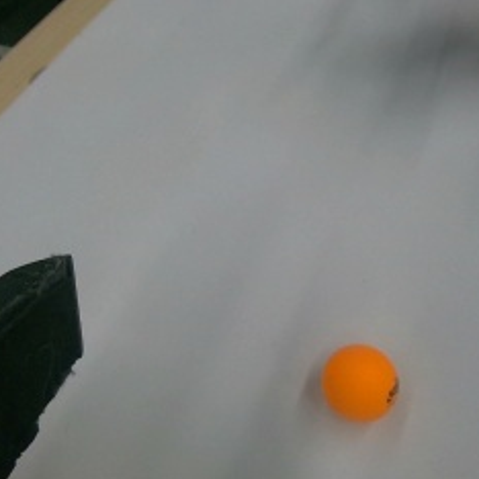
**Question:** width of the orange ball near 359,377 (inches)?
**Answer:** Roughly 1.5 in.

